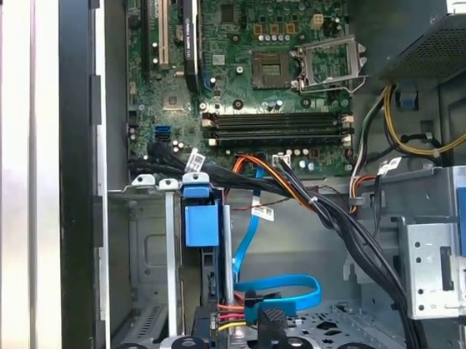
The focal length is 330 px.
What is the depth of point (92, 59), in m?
0.206
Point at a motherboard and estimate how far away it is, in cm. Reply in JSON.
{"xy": [238, 72], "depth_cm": 36.3}
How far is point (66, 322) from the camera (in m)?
0.193
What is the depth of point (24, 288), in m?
0.364
